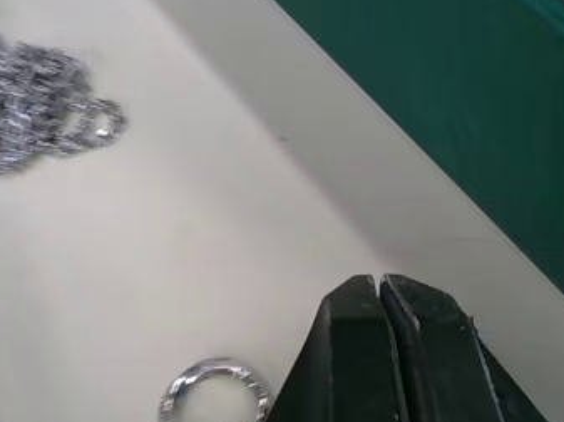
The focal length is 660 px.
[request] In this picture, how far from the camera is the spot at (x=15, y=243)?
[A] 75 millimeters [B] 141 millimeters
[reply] [B]
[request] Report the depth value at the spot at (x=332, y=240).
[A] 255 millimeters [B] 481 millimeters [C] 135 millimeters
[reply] [C]
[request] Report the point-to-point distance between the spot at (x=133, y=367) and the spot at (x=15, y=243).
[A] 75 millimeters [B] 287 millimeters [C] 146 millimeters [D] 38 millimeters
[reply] [D]
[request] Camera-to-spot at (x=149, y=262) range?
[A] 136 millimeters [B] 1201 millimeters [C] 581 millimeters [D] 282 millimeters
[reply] [A]
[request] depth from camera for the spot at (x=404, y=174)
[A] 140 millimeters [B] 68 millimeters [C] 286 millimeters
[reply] [A]
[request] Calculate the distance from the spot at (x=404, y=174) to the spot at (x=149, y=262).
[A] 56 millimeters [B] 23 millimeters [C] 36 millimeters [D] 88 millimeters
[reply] [A]
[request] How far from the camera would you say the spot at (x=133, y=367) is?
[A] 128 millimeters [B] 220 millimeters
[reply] [A]
